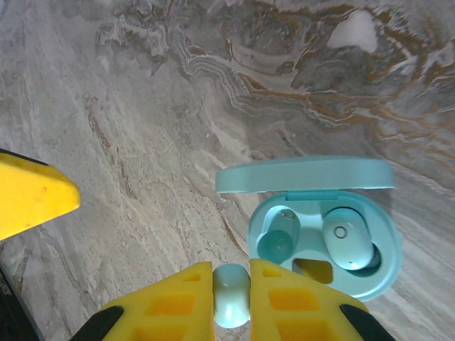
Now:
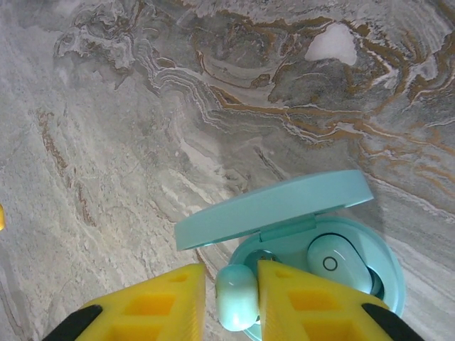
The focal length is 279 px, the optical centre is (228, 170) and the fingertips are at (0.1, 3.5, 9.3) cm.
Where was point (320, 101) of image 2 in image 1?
[340, 87]
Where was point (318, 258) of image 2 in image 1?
[331, 226]
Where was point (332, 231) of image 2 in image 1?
[345, 206]
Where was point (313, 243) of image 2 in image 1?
[329, 213]
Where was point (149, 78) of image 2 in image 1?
[182, 65]
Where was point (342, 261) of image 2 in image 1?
[351, 231]
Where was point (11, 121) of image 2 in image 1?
[61, 105]
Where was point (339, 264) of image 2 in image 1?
[348, 234]
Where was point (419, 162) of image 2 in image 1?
[430, 145]
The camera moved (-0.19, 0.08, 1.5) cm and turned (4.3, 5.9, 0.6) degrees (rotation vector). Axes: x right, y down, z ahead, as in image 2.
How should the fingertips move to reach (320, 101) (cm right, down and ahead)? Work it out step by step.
In image 1: (340, 87)
Lens distortion: small, but the point shifts too little to triangulate reliably
Depth by eye: about 11.6 cm
Right of the camera = (x - centre x) * depth / focal length = (320 - 228) * 11.6 / 279 = 3.8 cm
Down from the camera = (y - centre y) * depth / focal length = (101 - 170) * 11.6 / 279 = -2.9 cm
Offset = (right, down, depth) - fingertips = (3.8, -2.9, 11.6) - (0.1, 3.5, 9.3) = (3.7, -6.4, 2.3) cm
Is that point where the fingertips would close? no
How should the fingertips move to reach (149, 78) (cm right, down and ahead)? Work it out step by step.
In image 1: (182, 65)
Lens distortion: small
With the camera's turn undone = (182, 65) rotated by (-4.3, -5.9, -0.6) degrees = (152, 87)
Parallax in y = 87 - 78 = 9 px, too small to triangulate
Depth by eye: about 16.8 cm
Right of the camera = (x - centre x) * depth / focal length = (149 - 228) * 16.8 / 279 = -4.8 cm
Down from the camera = (y - centre y) * depth / focal length = (78 - 170) * 16.8 / 279 = -5.5 cm
Offset = (right, down, depth) - fingertips = (-4.8, -5.5, 16.8) - (0.1, 3.5, 9.3) = (-4.9, -9.0, 7.5) cm
Is that point where the fingertips would close? no
